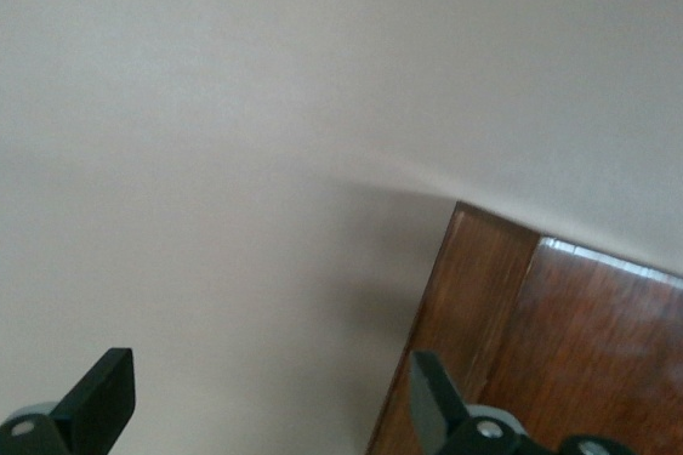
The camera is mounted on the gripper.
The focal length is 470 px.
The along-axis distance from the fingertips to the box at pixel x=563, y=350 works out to 6 in.
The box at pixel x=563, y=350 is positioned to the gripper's right.
